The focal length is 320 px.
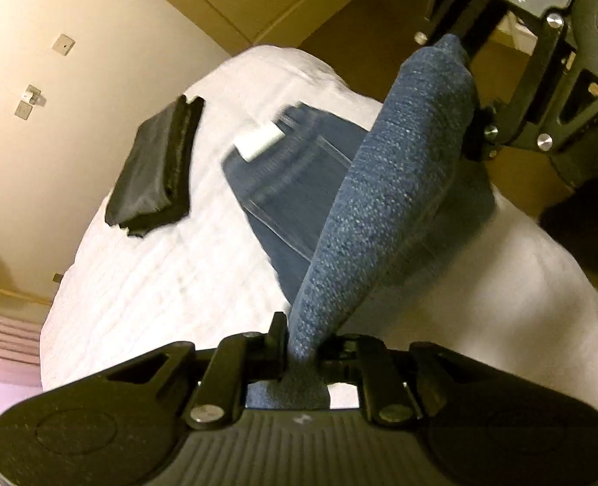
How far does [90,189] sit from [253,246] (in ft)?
5.415

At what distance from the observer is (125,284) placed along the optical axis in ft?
2.299

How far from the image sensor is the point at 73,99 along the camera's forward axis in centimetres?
122.4

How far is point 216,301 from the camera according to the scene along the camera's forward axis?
1.627 feet

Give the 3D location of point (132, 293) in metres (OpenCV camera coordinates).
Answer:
(-0.391, 0.113, 0.671)

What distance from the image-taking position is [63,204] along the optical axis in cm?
153.8

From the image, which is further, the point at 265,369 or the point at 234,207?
the point at 234,207

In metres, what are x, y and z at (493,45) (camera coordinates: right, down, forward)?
(0.885, -0.930, 1.068)

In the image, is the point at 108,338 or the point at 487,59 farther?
the point at 487,59

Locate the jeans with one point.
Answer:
[395,174]

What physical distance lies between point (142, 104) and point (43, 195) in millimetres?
789

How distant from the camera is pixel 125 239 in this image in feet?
2.568

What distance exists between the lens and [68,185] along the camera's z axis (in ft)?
4.897

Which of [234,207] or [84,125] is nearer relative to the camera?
[234,207]

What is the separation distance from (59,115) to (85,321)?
116.4 centimetres

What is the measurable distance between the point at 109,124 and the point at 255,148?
4.552 ft

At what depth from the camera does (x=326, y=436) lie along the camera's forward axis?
0.057 metres

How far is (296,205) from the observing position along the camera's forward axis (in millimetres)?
456

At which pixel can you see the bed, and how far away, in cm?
(179, 278), 57.6 cm
